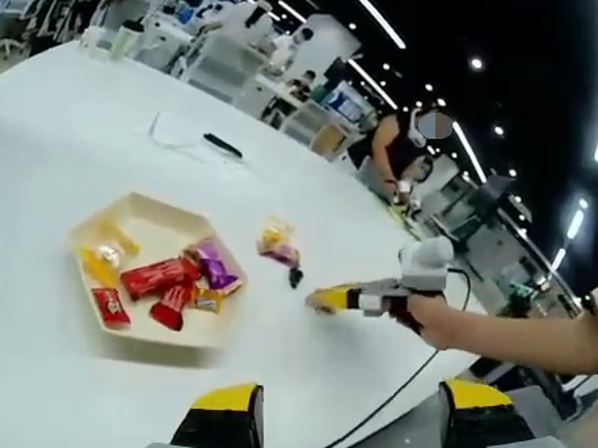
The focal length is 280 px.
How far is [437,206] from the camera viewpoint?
5.112m

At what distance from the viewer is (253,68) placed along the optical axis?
5.711ft

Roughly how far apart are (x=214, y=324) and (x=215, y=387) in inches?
2.85

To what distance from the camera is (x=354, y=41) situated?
15.784 feet

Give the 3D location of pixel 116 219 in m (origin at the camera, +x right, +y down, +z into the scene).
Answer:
(-0.224, -0.012, 0.286)

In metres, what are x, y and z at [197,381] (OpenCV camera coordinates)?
(-0.103, 0.144, 0.222)

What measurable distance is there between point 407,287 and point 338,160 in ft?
5.096

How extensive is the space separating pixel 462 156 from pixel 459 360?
5.203 metres

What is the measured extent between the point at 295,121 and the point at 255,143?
2238 millimetres

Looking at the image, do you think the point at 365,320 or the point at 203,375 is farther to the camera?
the point at 365,320

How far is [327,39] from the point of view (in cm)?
476.4

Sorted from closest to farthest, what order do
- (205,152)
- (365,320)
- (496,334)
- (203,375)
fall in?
(203,375) → (496,334) → (365,320) → (205,152)

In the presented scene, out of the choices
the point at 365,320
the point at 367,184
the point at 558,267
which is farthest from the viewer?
the point at 558,267

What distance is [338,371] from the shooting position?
0.345 meters

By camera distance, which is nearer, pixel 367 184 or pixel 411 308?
pixel 411 308

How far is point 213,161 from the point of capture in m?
0.596

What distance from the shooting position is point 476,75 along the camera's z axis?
3.161 m

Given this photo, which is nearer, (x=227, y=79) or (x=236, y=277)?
(x=236, y=277)

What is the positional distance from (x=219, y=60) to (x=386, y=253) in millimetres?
1654

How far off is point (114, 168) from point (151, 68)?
0.749 metres

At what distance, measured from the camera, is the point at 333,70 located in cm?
355.9

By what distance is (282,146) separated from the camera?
3.566ft

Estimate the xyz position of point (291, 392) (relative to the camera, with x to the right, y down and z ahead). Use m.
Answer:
(-0.015, 0.189, 0.275)
